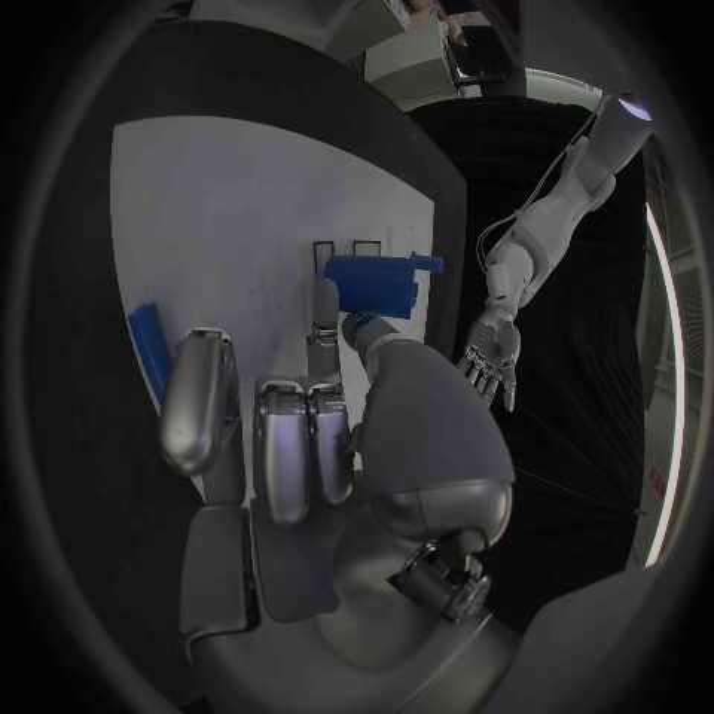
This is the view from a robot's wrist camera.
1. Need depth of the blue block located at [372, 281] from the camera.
Roughly 12.2 centimeters from the viewpoint.
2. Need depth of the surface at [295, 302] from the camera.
Roughly 13.5 centimeters from the viewpoint.
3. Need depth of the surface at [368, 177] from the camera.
Roughly 15.4 centimeters from the viewpoint.
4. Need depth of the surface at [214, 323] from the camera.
Roughly 9.7 centimeters from the viewpoint.
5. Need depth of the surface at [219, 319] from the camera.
Roughly 9.8 centimeters from the viewpoint.
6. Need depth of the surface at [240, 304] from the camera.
Roughly 10.6 centimeters from the viewpoint.
